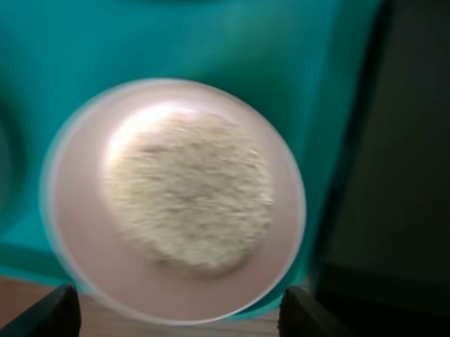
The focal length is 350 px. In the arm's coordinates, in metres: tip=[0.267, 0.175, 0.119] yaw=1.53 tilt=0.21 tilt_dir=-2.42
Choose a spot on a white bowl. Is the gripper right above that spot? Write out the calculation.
White bowl: pixel (158, 296)
Where the gripper would land: (207, 188)
Offset right in the picture ≈ -0.023 m
Offset up in the picture ≈ -0.056 m
Picture right, in the arm's axes = (cos(yaw), sin(yaw)) = (cos(1.53), sin(1.53)) = (0.041, 0.999)
Picture up, in the arm's axes = (-sin(yaw), cos(yaw)) = (-0.999, 0.041)
Move = offset right · picture right + offset up · picture up = -0.023 · (0.041, 0.999) + (-0.056) · (-0.999, 0.041) = (0.055, -0.025) m
Target = tip + move = (0.267, 0.175) + (0.055, -0.025) = (0.322, 0.150) m
Length of the move = √(0.055² + (-0.025)²) = 0.060 m
Lined up (within 0.02 m)? 0.060 ≥ 0.02, so no
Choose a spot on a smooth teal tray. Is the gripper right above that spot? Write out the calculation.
Smooth teal tray: pixel (44, 43)
Where the gripper would land: (207, 188)
Offset right in the picture ≈ -0.097 m
Offset up in the picture ≈ 0.078 m
Picture right, in the arm's axes = (cos(yaw), sin(yaw)) = (cos(1.53), sin(1.53)) = (0.041, 0.999)
Picture up, in the arm's axes = (-sin(yaw), cos(yaw)) = (-0.999, 0.041)
Move = offset right · picture right + offset up · picture up = -0.097 · (0.041, 0.999) + 0.078 · (-0.999, 0.041) = (-0.082, -0.094) m
Target = tip + move = (0.267, 0.175) + (-0.082, -0.094) = (0.185, 0.081) m
Length of the move = √((-0.082)² + (-0.094)²) = 0.125 m
Lined up (within 0.02 m)? 0.125 ≥ 0.02, so no
